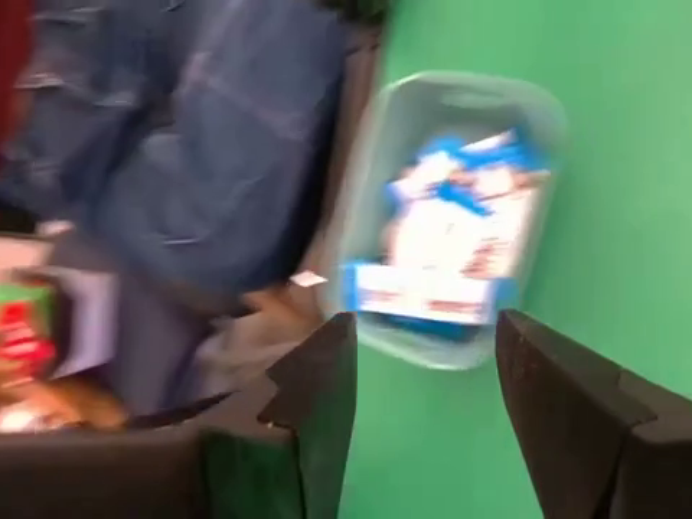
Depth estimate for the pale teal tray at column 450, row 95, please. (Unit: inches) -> 10.7 inches.
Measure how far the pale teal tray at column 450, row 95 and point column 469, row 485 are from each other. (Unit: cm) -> 24.5 centimetres.
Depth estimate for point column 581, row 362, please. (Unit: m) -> 0.073 metres.
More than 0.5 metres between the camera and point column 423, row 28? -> No.
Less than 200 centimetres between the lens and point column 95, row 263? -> Yes.
